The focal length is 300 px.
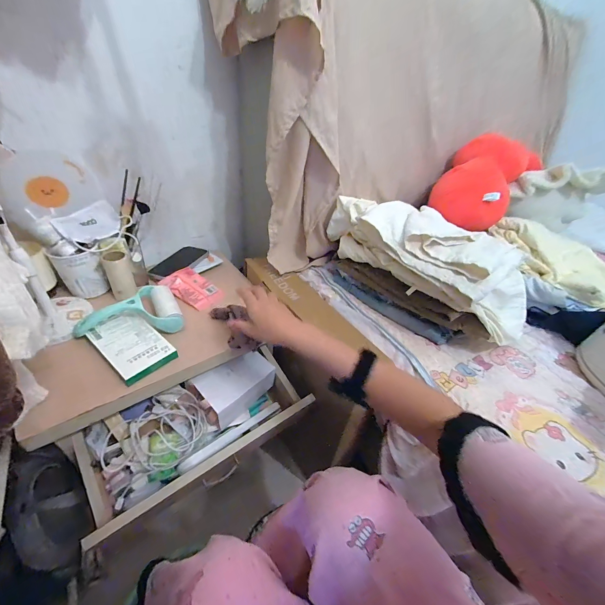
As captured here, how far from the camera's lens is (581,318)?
2.042 feet

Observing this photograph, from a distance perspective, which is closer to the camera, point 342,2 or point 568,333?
point 342,2

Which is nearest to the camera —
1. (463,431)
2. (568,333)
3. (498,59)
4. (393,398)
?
(463,431)

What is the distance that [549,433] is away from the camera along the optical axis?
0.450 m

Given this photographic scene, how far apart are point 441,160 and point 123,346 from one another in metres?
0.979

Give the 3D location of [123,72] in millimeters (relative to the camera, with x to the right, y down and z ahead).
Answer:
(-332, -428, 549)

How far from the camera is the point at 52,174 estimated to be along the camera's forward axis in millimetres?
557

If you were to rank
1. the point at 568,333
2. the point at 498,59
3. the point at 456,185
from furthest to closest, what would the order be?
1. the point at 498,59
2. the point at 456,185
3. the point at 568,333

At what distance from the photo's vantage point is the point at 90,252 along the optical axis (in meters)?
0.571

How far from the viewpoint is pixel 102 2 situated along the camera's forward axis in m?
0.483

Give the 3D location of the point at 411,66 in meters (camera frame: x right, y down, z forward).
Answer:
(0.264, -0.572, 0.717)

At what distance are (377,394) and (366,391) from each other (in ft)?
0.049

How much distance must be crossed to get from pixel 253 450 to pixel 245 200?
719mm

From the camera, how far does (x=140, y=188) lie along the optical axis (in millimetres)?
677

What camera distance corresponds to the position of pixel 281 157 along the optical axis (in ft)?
1.921

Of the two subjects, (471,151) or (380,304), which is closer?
(380,304)

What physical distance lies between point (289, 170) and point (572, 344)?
719 millimetres

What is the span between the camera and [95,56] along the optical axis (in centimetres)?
51.4

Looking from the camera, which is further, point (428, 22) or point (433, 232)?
point (428, 22)

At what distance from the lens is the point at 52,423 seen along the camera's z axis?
0.437 meters

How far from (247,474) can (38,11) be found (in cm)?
103.4

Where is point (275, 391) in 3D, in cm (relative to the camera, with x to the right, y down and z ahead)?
(-6.1, 20.1, 66.6)

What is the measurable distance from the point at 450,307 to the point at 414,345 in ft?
0.310
